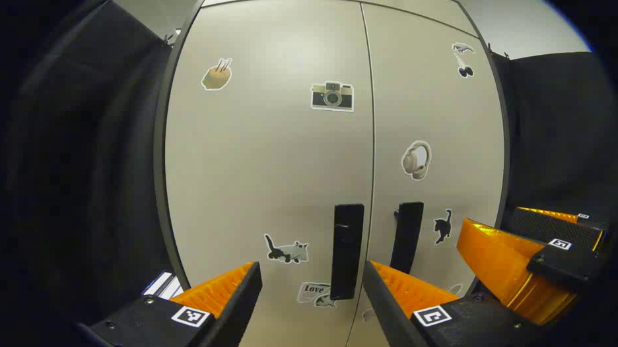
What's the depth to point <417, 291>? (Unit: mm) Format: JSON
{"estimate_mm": 91}
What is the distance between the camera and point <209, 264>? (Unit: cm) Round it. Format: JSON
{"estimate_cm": 24}
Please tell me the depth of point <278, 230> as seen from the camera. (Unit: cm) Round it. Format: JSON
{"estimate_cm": 24}
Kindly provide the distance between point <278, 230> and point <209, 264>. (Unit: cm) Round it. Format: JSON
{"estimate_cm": 12}
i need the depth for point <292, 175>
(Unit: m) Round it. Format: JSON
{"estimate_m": 0.23}
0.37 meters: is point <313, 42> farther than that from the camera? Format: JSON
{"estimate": false}
